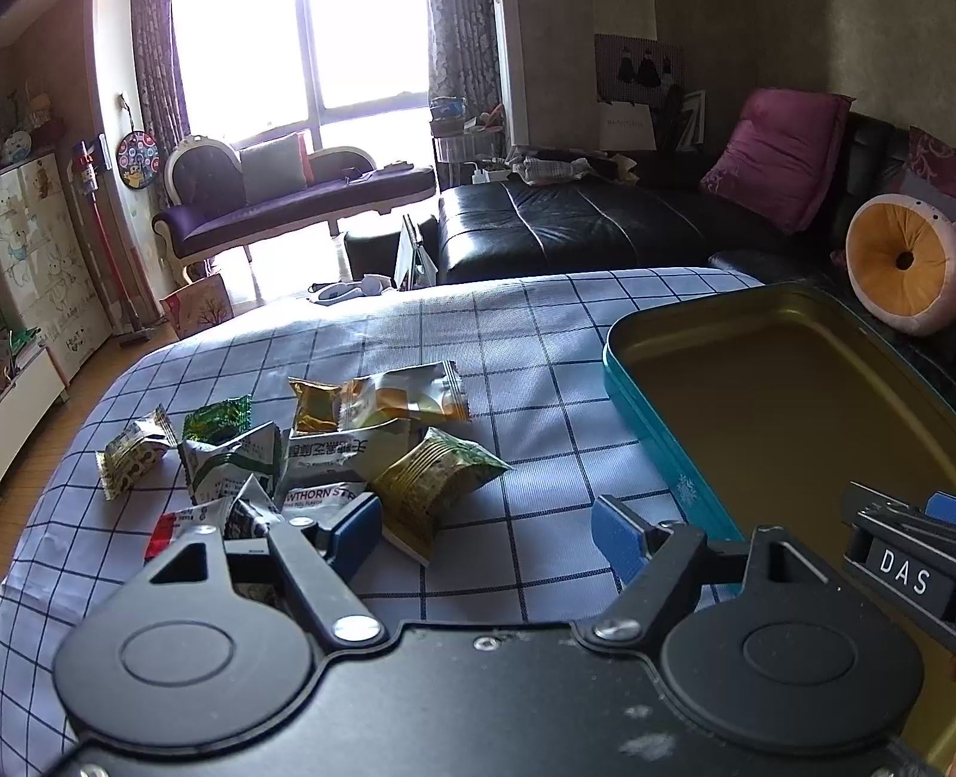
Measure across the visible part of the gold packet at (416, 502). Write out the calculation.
True size ≈ 6.0 cm
Endpoints: (386, 538), (470, 441)
Size in the image = √((470 - 386)² + (538 - 441)²) = 128 px
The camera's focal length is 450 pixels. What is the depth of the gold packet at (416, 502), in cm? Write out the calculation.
Depth = focal length × true size / size in the image = 450 × 6.0 / 128 = 21.1 cm
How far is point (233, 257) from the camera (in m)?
2.518
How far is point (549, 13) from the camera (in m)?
1.394
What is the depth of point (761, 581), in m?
0.066
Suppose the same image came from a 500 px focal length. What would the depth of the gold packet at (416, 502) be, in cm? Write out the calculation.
Depth = focal length × true size / size in the image = 500 × 6.0 / 128 = 23.4 cm
